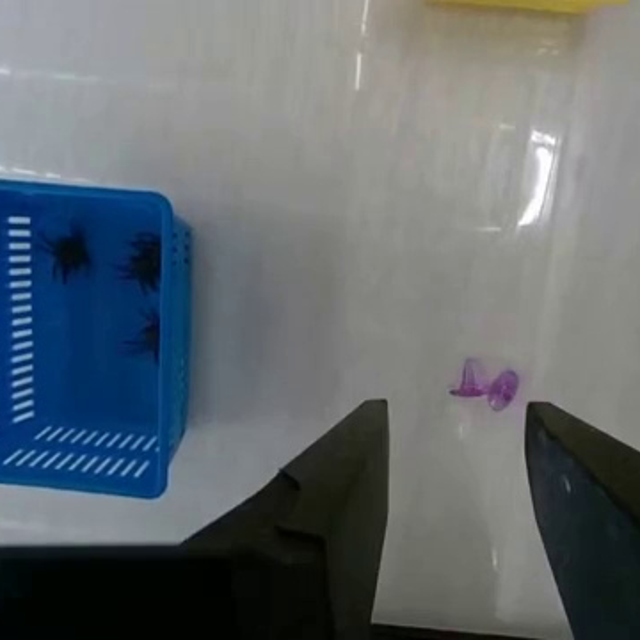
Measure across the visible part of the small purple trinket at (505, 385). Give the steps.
Real size ≈ 2.5 cm
Edges: (491, 408), (514, 372)
Size in pixels = √((514 − 491)² + (408 − 372)²) = 43 px
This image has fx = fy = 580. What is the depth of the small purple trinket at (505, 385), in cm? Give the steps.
Depth = focal length × real size ÷ size in pixels = 580 × 2.5 ÷ 43 = 33.7 cm
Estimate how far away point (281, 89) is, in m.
0.308
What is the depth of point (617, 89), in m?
0.303
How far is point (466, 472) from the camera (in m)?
0.341
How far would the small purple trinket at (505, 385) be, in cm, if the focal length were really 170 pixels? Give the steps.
Depth = focal length × real size ÷ size in pixels = 170 × 2.5 ÷ 43 = 9.9 cm
